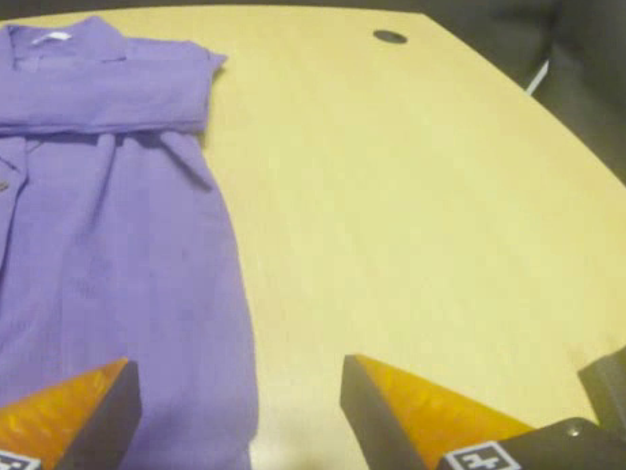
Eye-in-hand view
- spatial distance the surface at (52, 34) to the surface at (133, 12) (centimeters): 17.0
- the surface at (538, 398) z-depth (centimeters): 23.5
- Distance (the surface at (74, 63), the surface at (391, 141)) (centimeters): 36.3
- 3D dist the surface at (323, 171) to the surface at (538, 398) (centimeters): 25.4
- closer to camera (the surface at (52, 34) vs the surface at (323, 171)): surface at (323, 171)
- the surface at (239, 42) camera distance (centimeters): 50.5
